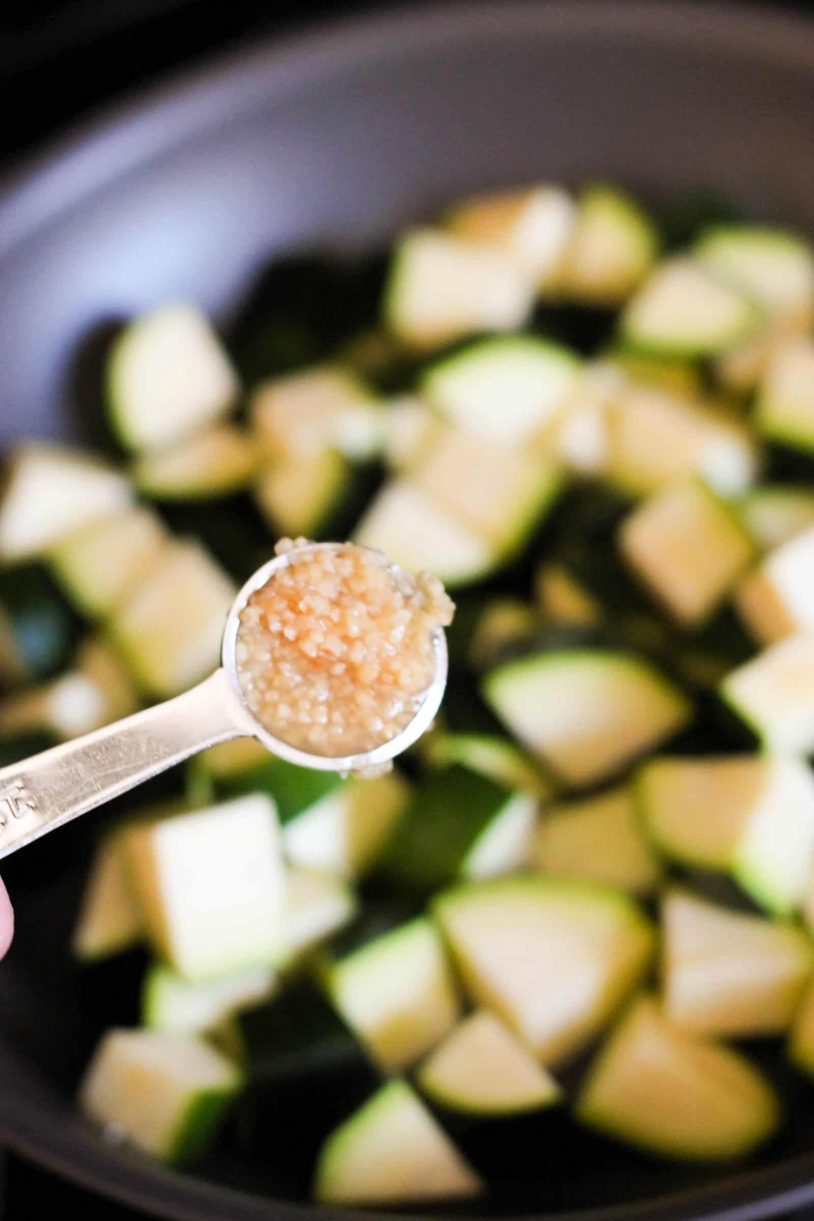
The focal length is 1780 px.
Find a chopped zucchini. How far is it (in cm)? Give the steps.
Location: (546, 955)
Edges: (433, 908), (631, 987)
Size in the image = √((631 - 433)² + (987 - 908)²) = 213 px
Real size ≈ 2.9 cm
Distance from the camera = focal length × real size / size in the image = 1780 × 2.9 / 213 = 24.2 cm
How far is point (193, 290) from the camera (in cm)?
31.0
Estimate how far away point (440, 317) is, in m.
0.306
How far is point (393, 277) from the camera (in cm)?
30.5
